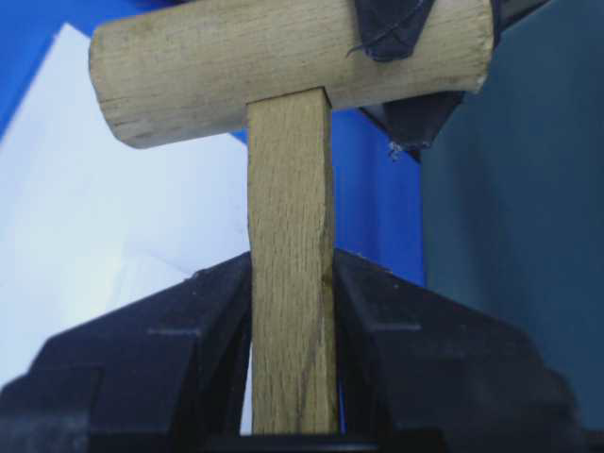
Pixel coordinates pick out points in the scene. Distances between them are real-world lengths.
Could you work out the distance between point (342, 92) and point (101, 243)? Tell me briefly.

Straight line: 22.8cm.

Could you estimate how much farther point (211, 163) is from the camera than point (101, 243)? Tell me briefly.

By about 8.8cm.

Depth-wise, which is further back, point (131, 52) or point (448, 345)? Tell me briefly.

Point (131, 52) is further away.

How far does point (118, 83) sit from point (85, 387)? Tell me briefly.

The distance is about 10.3cm.

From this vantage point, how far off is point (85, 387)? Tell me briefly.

Maybe 7.1cm.

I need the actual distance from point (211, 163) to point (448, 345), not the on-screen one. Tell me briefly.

I'd say 36.5cm.

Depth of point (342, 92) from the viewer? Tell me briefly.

Somewhere near 15.4cm.

